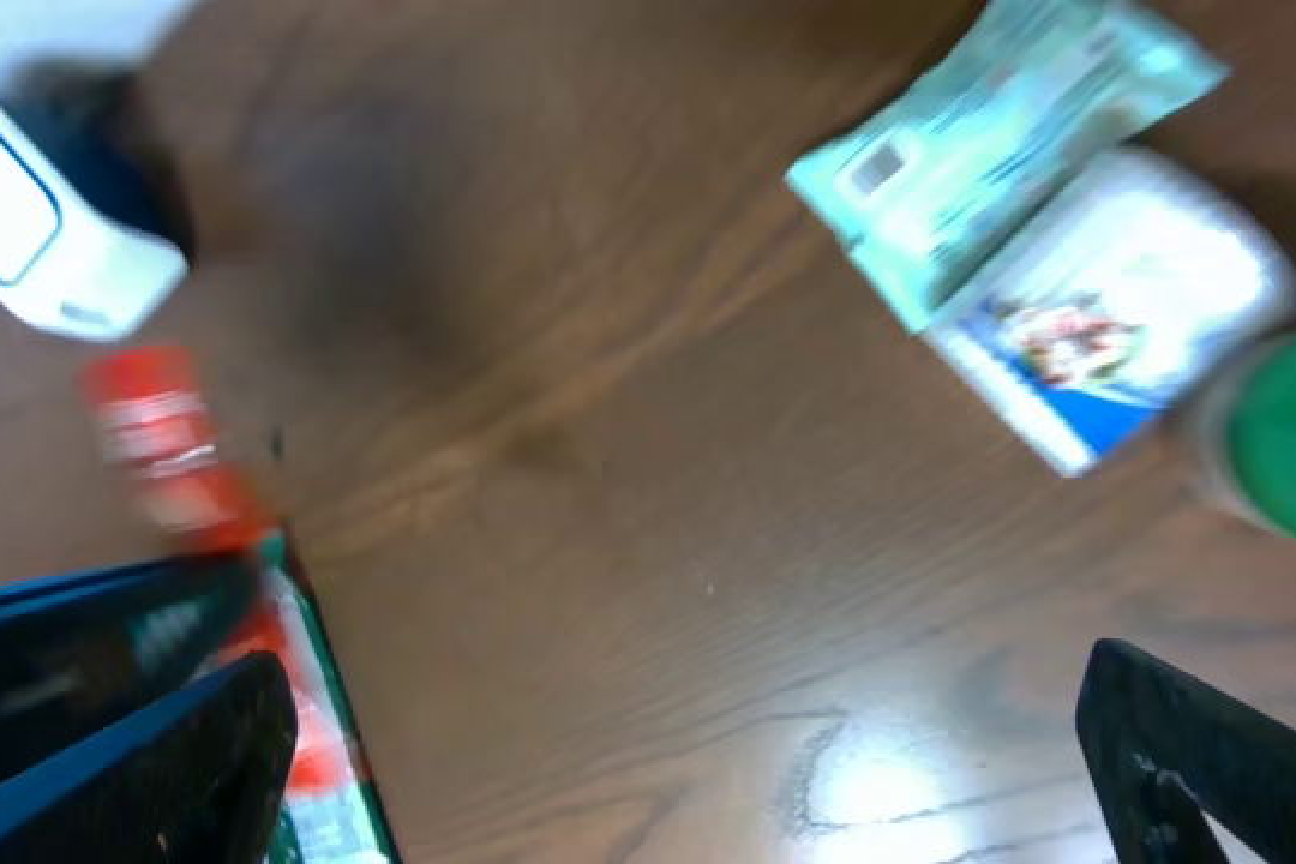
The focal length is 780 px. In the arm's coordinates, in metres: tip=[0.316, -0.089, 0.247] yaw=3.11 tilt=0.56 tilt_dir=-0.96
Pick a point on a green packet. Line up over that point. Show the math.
Green packet: pixel (1066, 73)
Spot straight below the gripper: (884, 516)
Gap right in the image ≈ 0.067 m
Gap up in the image ≈ 0.162 m
Image right, in the arm's axes = (cos(yaw), sin(yaw)) = (cos(3.11), sin(3.11)) = (-1.000, 0.032)
Image up, in the arm's axes = (-sin(yaw), cos(yaw)) = (-0.032, -1.000)
Move = gap right × image right + gap up × image up = 0.067 × (-1.000, 0.032) + 0.162 × (-0.032, -1.000) = (-0.072, -0.160) m
Target = tip + move = (0.316, -0.089) + (-0.072, -0.160) = (0.244, -0.249) m
Length of the move = √((-0.072)² + (-0.160)²) = 0.175 m
Lined up before the move (within 0.02 m)? 0.175 ≥ 0.02, so no
